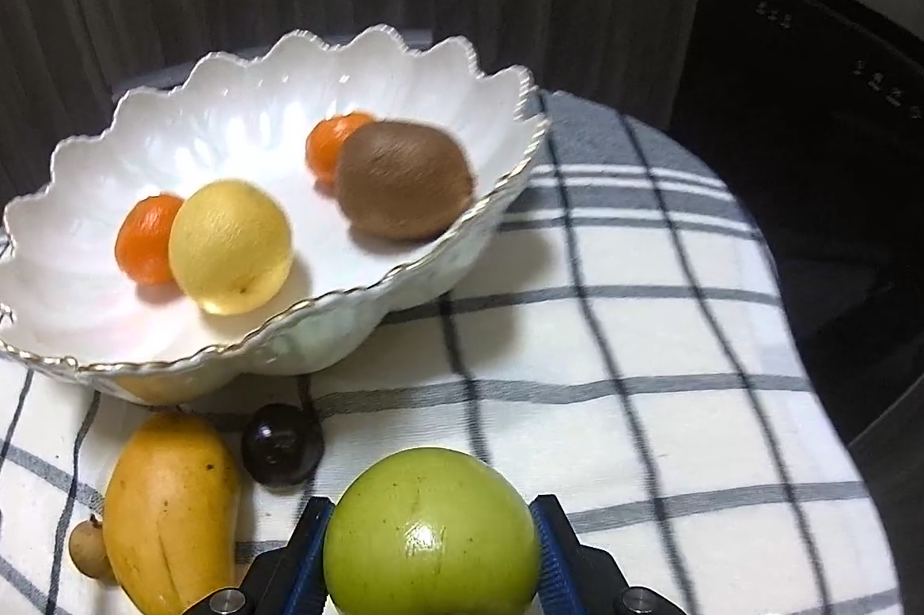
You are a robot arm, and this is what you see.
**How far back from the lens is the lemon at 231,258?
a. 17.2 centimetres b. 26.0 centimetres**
a

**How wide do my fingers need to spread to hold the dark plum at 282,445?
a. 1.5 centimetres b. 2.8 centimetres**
b

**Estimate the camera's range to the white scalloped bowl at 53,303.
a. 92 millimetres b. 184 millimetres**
b

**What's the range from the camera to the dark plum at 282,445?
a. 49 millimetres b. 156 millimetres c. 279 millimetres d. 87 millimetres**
b

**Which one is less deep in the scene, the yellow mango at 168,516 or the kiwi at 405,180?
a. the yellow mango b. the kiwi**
a

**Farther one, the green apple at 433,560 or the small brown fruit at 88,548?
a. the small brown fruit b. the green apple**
a

